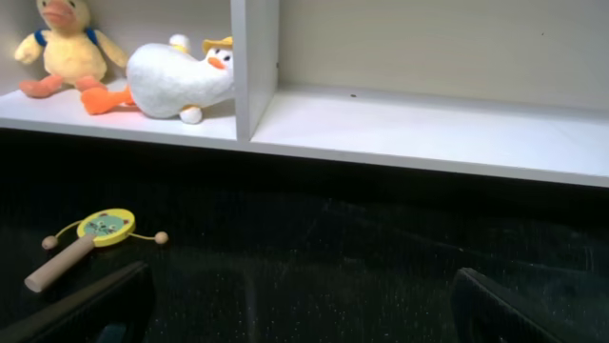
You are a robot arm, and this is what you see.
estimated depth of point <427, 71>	0.443 m
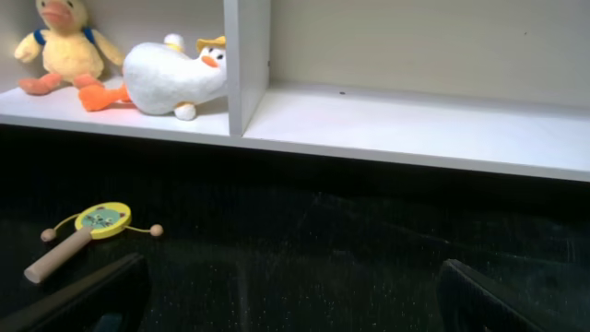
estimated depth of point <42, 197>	0.350 m
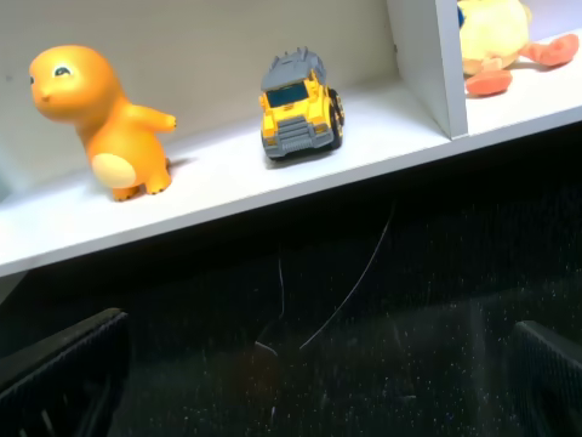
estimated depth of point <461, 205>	0.354 m
